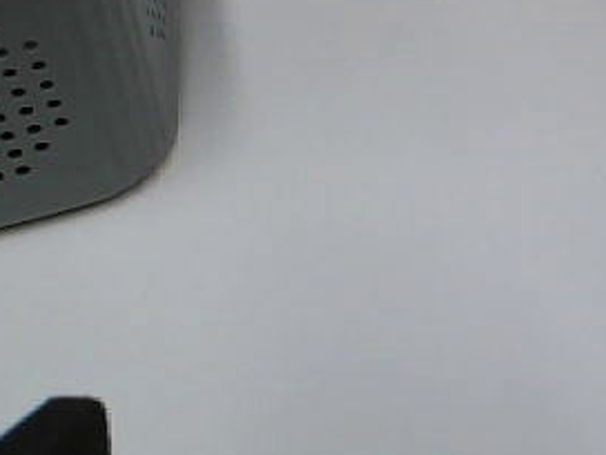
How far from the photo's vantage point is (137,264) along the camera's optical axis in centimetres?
46.6

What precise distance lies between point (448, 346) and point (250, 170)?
12.7 cm

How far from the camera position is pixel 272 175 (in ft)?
1.602

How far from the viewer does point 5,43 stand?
0.405m

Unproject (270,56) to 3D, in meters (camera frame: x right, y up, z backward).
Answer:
(-0.016, 0.083, -0.536)

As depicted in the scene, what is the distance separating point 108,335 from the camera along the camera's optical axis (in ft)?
1.460

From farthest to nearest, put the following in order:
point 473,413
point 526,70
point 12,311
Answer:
point 526,70
point 12,311
point 473,413

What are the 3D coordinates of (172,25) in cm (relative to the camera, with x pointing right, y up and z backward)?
(-6.2, 9.7, -53.3)

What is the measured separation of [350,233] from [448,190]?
4.7 cm

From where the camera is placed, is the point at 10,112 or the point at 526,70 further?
the point at 526,70

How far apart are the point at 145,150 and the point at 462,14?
0.175 m

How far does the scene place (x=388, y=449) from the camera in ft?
1.312

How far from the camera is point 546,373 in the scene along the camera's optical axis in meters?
0.411

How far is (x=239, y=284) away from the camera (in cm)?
45.3

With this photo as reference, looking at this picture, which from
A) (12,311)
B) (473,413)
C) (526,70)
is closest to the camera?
(473,413)

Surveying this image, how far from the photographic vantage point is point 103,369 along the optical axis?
43.6 cm

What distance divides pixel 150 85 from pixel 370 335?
0.455ft

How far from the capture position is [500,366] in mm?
416

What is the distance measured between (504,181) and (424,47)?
9.3cm

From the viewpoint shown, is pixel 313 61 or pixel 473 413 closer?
pixel 473 413

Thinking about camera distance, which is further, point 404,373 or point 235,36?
point 235,36

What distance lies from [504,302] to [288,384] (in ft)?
0.299

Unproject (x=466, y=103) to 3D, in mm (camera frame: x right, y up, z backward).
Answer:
(76, 57, -504)
